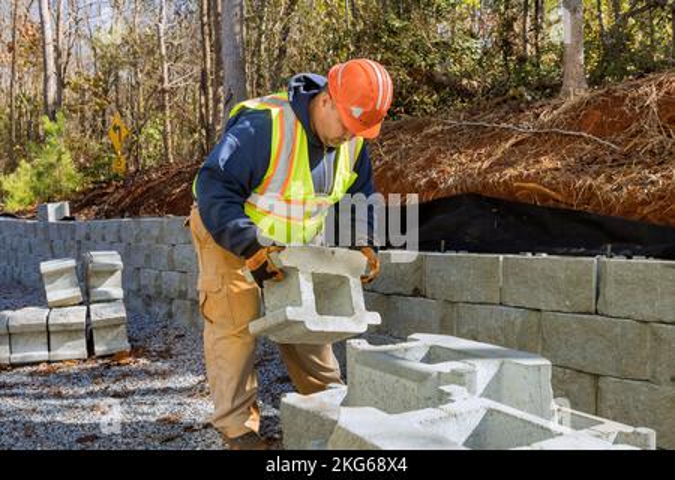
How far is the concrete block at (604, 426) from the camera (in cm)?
225.7
